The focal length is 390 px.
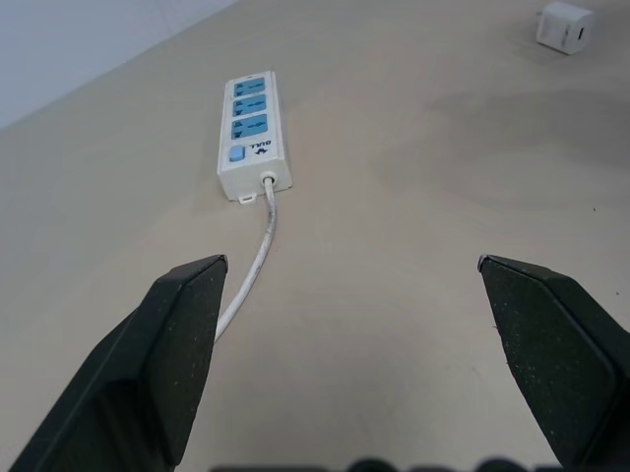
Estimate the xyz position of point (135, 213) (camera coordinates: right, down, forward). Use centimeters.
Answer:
(-15.7, -2.1, 33.9)

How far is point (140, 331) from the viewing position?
6.5 cm

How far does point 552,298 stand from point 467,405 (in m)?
0.13

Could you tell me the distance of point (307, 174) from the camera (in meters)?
0.33

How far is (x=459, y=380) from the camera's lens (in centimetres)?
19.1

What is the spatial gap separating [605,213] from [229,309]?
9.61 inches

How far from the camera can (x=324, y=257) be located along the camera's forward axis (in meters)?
0.26

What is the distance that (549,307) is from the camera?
7.4 centimetres

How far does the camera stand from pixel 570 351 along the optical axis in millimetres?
68

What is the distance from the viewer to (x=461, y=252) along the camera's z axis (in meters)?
0.24

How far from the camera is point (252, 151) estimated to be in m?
0.30

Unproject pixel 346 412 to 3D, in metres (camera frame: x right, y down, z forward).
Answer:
(0.016, 0.087, 0.193)

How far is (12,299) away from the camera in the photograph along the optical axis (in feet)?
0.98

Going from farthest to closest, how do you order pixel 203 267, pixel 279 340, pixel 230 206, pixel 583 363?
1. pixel 230 206
2. pixel 279 340
3. pixel 203 267
4. pixel 583 363

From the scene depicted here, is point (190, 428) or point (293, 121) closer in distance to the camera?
point (190, 428)

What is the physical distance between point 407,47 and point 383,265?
31.3 cm

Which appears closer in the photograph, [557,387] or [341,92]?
[557,387]

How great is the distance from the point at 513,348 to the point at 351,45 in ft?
1.52

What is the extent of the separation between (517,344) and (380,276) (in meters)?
0.16

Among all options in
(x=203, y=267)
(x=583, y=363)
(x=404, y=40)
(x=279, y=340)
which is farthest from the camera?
(x=404, y=40)

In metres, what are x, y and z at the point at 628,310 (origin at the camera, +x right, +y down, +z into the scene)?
(0.163, 0.038, 0.198)

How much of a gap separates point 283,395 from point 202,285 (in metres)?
0.14

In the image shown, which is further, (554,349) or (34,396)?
(34,396)
